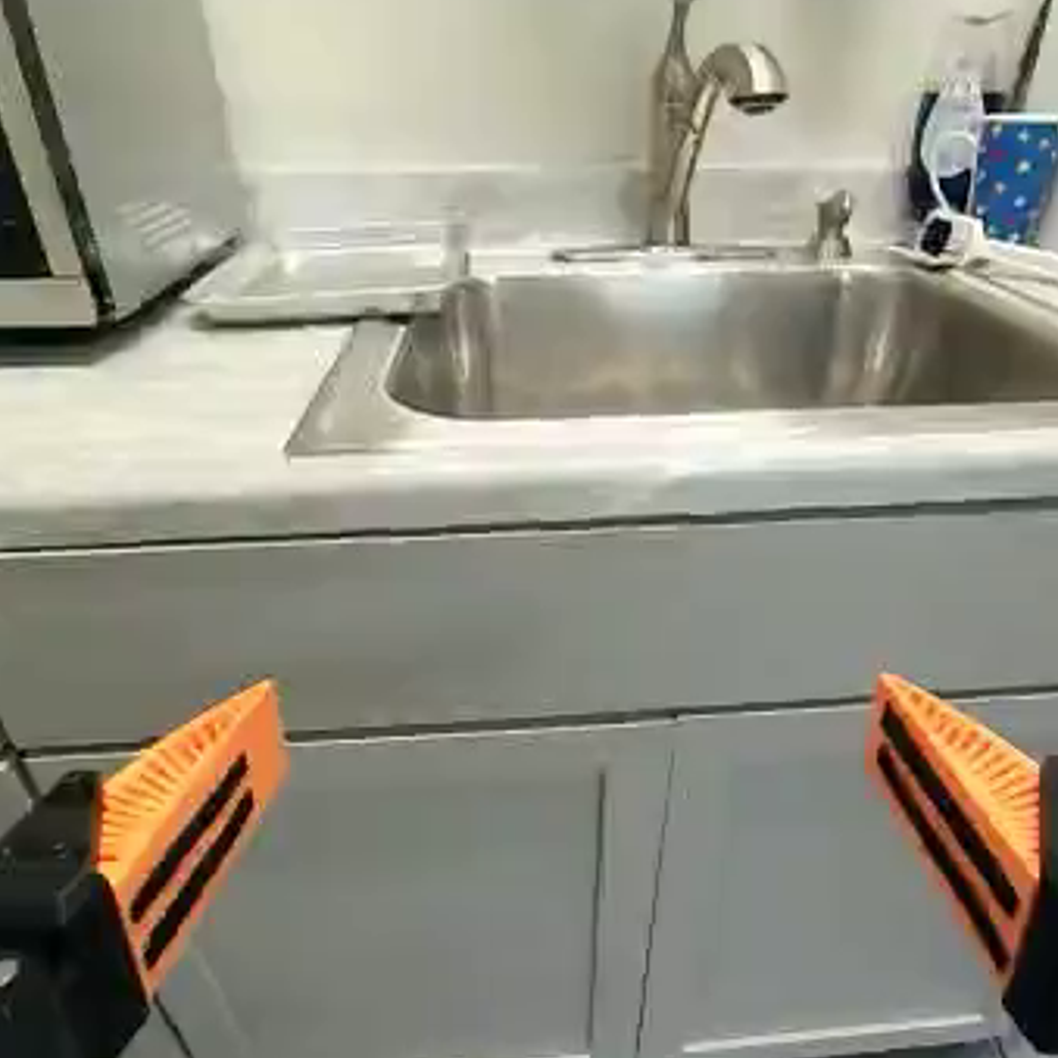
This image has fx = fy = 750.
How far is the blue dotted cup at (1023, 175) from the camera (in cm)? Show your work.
Physical span ≈ 8.0 cm
Edges: (979, 167), (1056, 182)
Span in pixels = √((1056 - 979)² + (182 - 167)²) = 78 px
Depth = focal length · physical span / span in pixels = 750 · 8.0 / 78 = 76.9 cm
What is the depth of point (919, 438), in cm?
45.1
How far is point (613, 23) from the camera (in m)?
0.831
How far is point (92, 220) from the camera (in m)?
0.526
